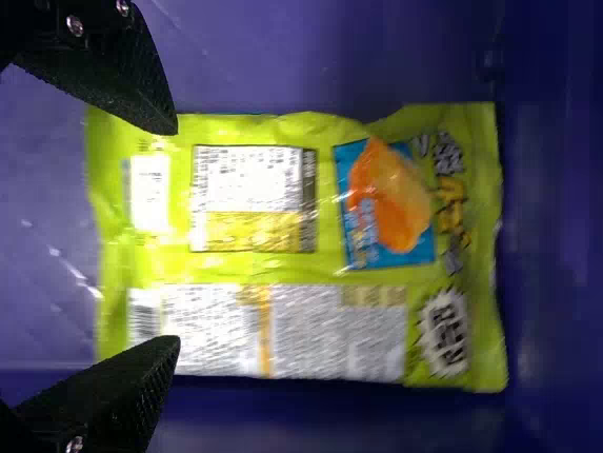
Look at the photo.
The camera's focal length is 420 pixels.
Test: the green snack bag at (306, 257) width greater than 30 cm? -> No.
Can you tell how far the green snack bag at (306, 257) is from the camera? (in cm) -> 22.0 cm.
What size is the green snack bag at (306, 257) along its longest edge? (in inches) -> 9.2 in.
